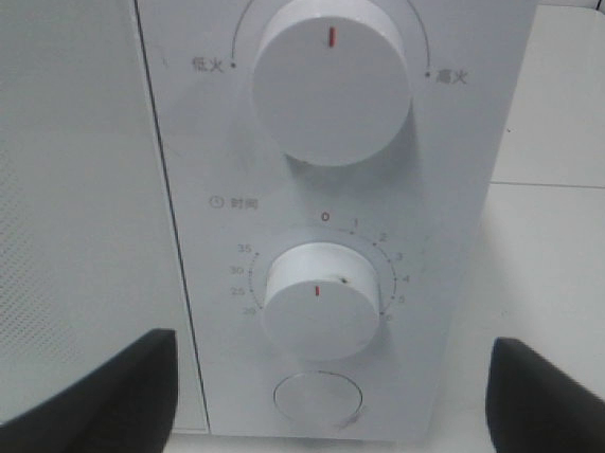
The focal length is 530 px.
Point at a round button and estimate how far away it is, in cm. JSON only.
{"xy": [316, 399], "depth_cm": 21.2}
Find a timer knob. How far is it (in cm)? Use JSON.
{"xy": [320, 299], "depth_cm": 15.8}
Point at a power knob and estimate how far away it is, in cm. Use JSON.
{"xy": [331, 77], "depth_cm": 11.8}
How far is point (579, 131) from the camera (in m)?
0.534
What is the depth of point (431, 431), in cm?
25.5
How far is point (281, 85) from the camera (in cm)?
12.0
